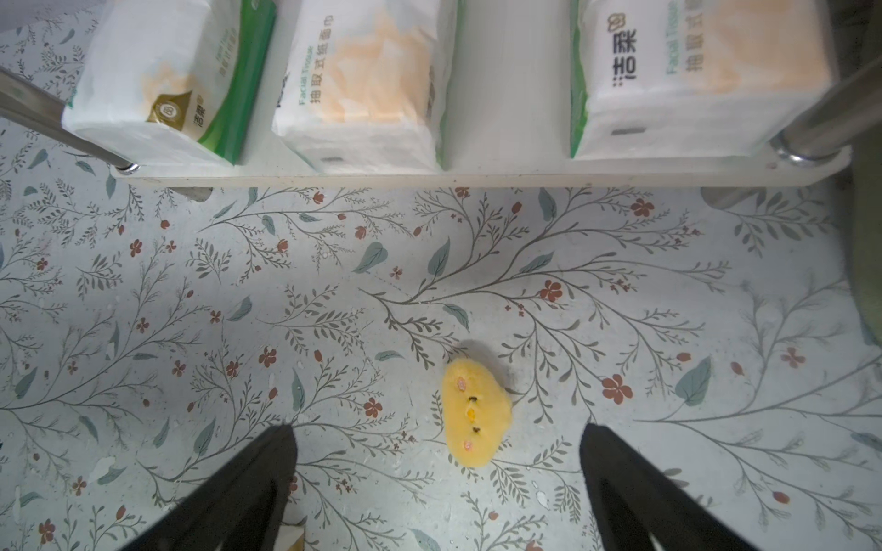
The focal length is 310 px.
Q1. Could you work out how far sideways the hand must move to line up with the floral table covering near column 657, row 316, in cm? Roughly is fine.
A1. Best guess: 16 cm right.

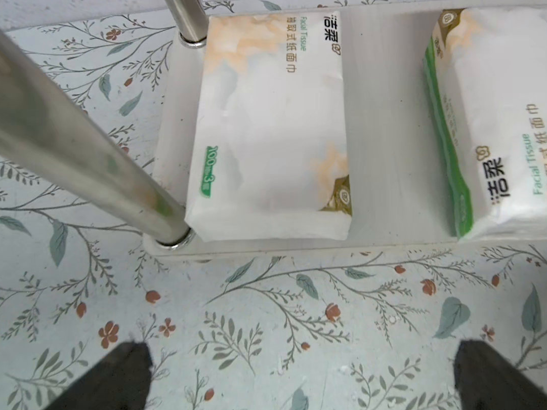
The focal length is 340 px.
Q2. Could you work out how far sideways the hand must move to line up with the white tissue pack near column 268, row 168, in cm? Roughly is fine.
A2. Best guess: 2 cm left.

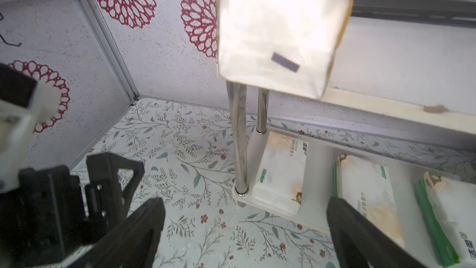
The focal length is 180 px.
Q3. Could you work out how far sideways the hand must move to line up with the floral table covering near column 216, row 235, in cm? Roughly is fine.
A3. Best guess: 6 cm left.

